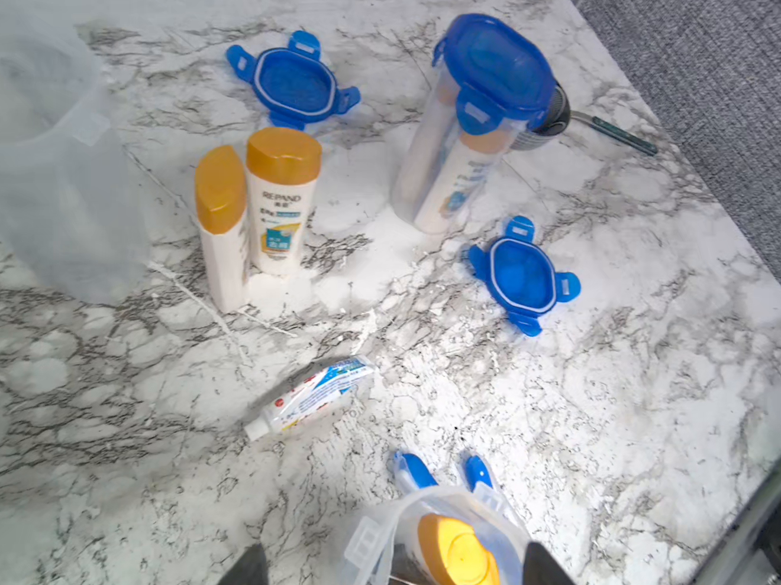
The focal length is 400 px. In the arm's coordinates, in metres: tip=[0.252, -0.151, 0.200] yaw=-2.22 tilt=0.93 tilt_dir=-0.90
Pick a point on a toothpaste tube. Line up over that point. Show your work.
Toothpaste tube: at (310, 398)
Spot straight below the gripper: (296, 538)
Offset right in the picture: about 0.001 m
Offset up in the picture: about 0.083 m
Picture right, in the arm's axes = (cos(yaw), sin(yaw)) = (cos(-2.22), sin(-2.22)) = (-0.605, -0.797)
Picture up, in the arm's axes = (-sin(yaw), cos(yaw)) = (0.797, -0.605)
Move = offset right * picture right + offset up * picture up = 0.001 * (-0.605, -0.797) + 0.083 * (0.797, -0.605) = (0.066, -0.051) m
Goal = tip + move = (0.252, -0.151) + (0.066, -0.051) = (0.318, -0.202) m
Distance to move = sqrt(0.066^2 + (-0.051)^2) = 0.083 m
Already lined up (within 0.02 m)? 0.083 >= 0.02, so no
